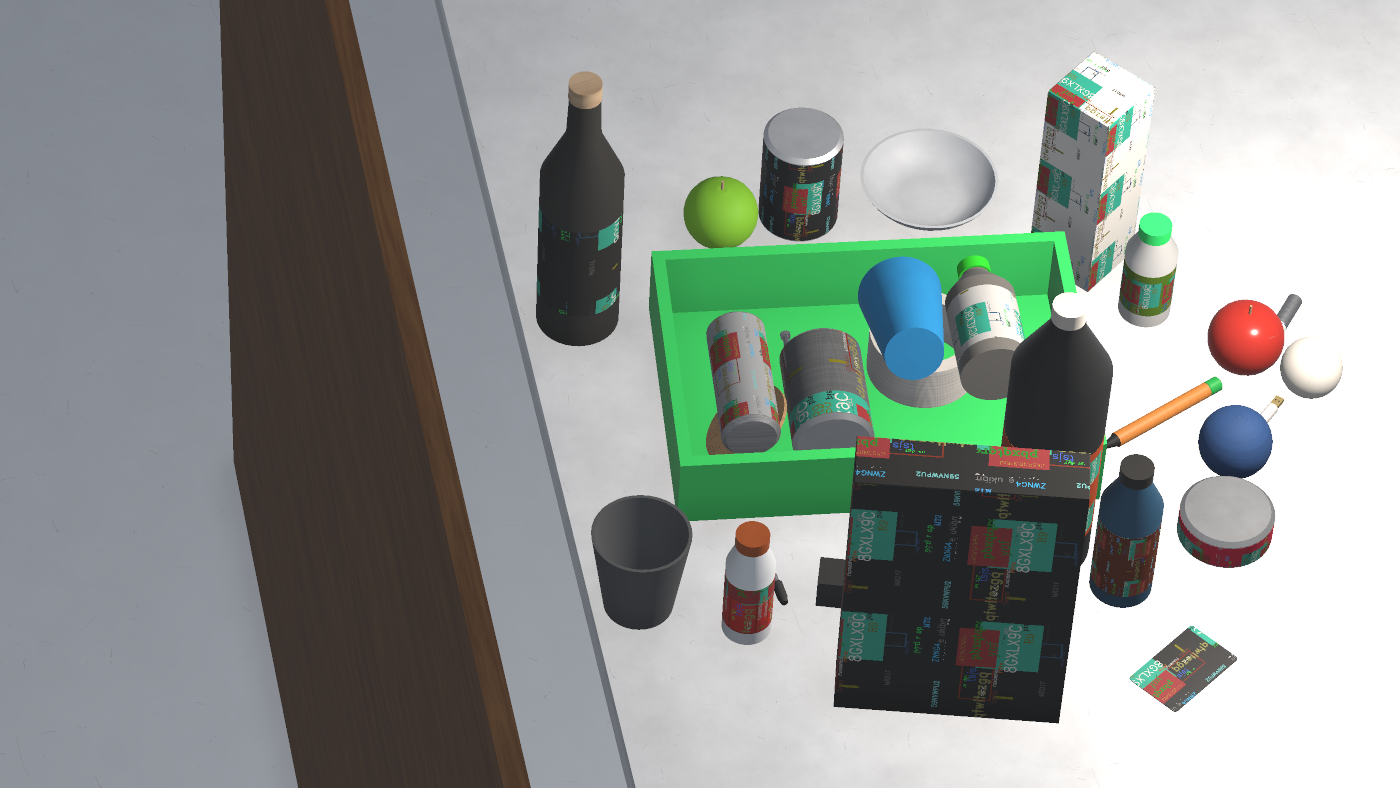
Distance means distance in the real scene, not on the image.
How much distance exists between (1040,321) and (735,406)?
1.169ft

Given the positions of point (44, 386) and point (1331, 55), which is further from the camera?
point (44, 386)

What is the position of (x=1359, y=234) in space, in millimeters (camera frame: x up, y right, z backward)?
(149, 617, -5389)

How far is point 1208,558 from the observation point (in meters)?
5.100

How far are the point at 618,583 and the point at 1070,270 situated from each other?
557 mm

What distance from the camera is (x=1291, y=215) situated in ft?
17.723

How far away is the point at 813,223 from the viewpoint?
5.333m

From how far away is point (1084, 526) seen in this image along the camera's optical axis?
4.788 meters

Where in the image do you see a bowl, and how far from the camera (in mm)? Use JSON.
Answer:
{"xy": [929, 179], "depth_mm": 5409}

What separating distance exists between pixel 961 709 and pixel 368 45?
2048 millimetres

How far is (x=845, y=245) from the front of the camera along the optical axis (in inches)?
206.69

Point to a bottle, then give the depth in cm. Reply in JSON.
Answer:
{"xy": [1148, 272], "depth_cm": 524.5}

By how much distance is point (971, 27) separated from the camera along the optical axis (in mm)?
5553

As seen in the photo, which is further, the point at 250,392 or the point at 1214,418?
the point at 250,392

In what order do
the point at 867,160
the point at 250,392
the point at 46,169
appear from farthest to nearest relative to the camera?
the point at 46,169 > the point at 250,392 > the point at 867,160

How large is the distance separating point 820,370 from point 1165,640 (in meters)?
0.394

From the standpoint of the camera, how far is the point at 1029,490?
476.7 centimetres

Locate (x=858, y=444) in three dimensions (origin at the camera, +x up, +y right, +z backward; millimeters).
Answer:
(-42, 132, -4793)

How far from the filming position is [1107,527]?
16.430ft
